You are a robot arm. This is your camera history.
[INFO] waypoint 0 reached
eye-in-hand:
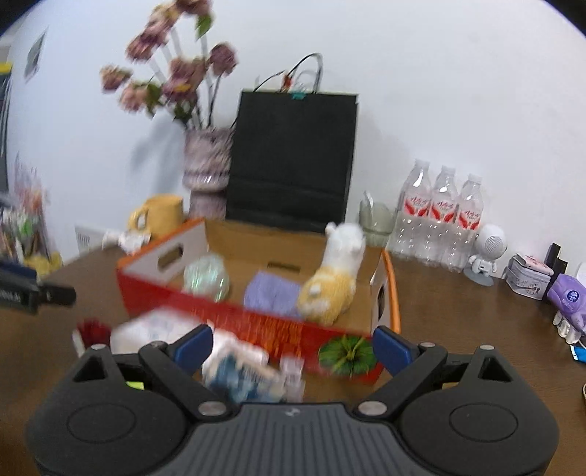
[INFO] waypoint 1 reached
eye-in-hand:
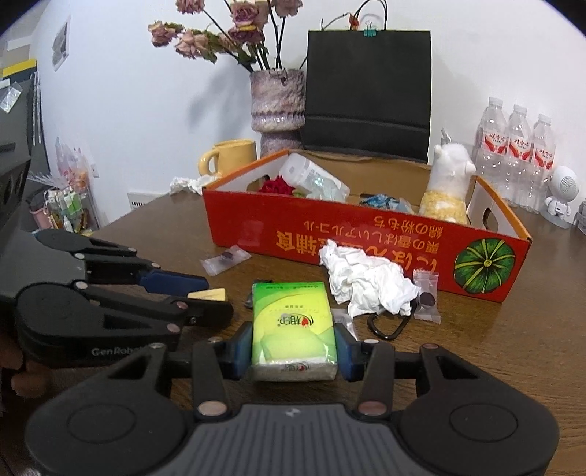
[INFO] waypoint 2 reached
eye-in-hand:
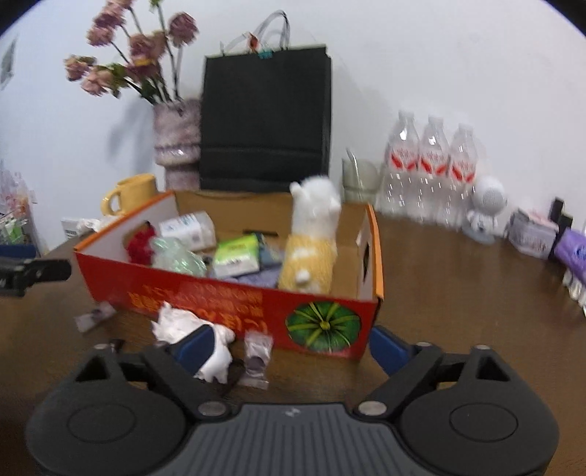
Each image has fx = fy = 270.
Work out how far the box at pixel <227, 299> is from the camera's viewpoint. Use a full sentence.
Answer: The z-distance from the camera to the box at pixel <227, 299> is 0.217 metres.
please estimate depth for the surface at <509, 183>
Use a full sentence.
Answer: The camera sees the surface at <509, 183> at a depth of 0.457 metres.
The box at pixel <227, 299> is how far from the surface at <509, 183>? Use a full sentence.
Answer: In the real scene, the surface at <509, 183> and the box at pixel <227, 299> are separated by 0.633 metres, point to point.
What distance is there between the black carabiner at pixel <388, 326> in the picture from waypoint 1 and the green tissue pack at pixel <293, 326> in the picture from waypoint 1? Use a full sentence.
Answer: Measured in 3D, the distance from the black carabiner at pixel <388, 326> in the picture from waypoint 1 to the green tissue pack at pixel <293, 326> in the picture from waypoint 1 is 0.097 metres.
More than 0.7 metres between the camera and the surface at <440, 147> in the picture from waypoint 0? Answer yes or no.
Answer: No.
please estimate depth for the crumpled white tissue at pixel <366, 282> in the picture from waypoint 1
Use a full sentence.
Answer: The camera depth at the crumpled white tissue at pixel <366, 282> in the picture from waypoint 1 is 0.209 metres.
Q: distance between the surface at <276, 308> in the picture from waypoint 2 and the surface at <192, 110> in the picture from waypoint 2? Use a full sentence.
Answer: Measured point to point, the surface at <276, 308> in the picture from waypoint 2 and the surface at <192, 110> in the picture from waypoint 2 are 0.505 metres apart.
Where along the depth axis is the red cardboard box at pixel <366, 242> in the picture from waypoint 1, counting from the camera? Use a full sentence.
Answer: The red cardboard box at pixel <366, 242> in the picture from waypoint 1 lies at roughly 0.236 metres from the camera.
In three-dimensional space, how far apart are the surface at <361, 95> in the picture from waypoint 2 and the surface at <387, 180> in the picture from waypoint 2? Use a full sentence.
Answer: As the crow flies, the surface at <361, 95> in the picture from waypoint 2 to the surface at <387, 180> in the picture from waypoint 2 is 0.193 metres.
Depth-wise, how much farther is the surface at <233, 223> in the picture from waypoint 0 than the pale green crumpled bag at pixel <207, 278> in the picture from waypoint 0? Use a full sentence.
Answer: Along the viewing axis, the surface at <233, 223> in the picture from waypoint 0 lies beyond the pale green crumpled bag at pixel <207, 278> in the picture from waypoint 0 by 0.157 metres.
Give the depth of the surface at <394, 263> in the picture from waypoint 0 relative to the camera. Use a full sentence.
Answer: From where the picture was taken, the surface at <394, 263> in the picture from waypoint 0 is about 0.570 metres away.
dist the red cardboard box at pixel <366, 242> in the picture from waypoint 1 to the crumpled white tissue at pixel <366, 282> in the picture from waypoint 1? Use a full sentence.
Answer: The red cardboard box at pixel <366, 242> in the picture from waypoint 1 and the crumpled white tissue at pixel <366, 282> in the picture from waypoint 1 sit about 0.044 metres from each other.
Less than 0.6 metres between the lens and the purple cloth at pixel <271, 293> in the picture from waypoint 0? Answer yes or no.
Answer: Yes.
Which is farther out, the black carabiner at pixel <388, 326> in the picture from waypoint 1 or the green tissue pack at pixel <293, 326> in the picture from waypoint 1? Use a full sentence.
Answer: When the black carabiner at pixel <388, 326> in the picture from waypoint 1 and the green tissue pack at pixel <293, 326> in the picture from waypoint 1 are compared by camera distance, the farther is the black carabiner.
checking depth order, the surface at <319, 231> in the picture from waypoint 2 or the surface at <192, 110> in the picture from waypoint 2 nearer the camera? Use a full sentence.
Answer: Between the surface at <319, 231> in the picture from waypoint 2 and the surface at <192, 110> in the picture from waypoint 2, the one more in the foreground is the surface at <319, 231> in the picture from waypoint 2.
